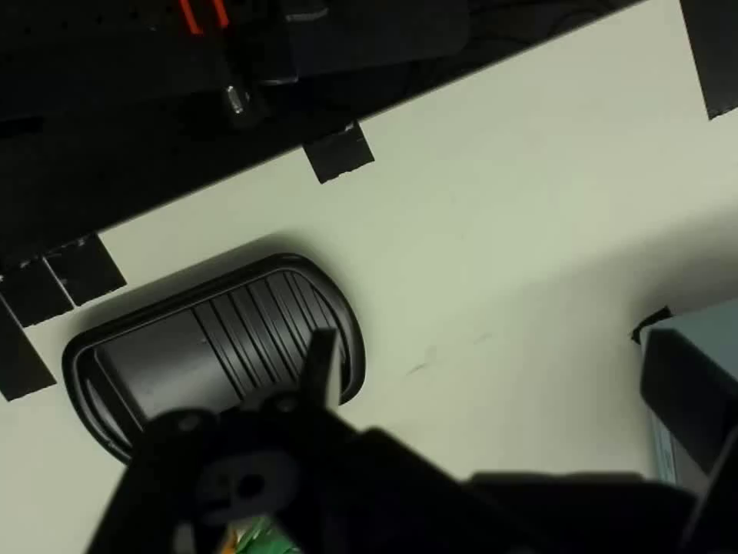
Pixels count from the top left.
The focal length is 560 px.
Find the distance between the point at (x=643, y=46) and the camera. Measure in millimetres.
The camera is 458 millimetres from the point at (x=643, y=46).

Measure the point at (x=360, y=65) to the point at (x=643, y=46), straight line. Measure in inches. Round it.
About 9 inches, straight-line.

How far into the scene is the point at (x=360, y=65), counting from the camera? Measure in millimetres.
453 millimetres from the camera.

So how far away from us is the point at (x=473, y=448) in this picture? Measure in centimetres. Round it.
Around 58 centimetres.

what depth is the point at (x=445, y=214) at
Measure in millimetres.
The point at (x=445, y=214) sits about 494 millimetres away.

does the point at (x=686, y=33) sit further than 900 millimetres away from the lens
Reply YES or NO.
NO.

